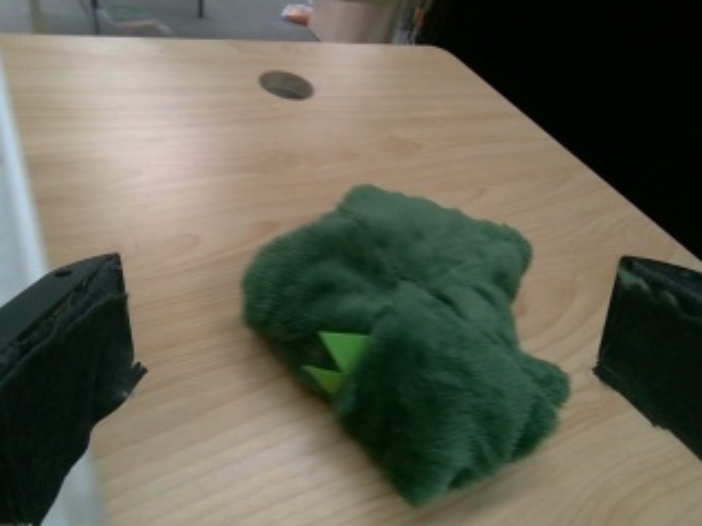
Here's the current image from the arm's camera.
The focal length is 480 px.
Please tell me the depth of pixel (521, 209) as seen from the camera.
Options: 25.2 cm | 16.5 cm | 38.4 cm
38.4 cm
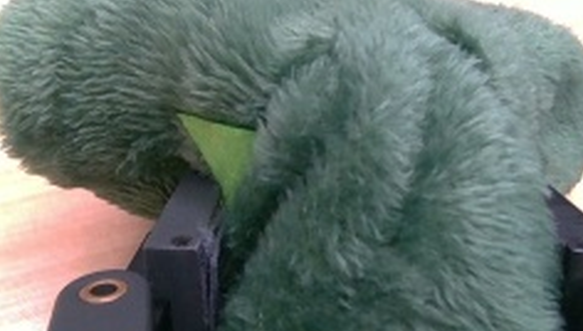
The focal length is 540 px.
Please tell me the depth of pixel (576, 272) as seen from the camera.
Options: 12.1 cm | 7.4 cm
7.4 cm
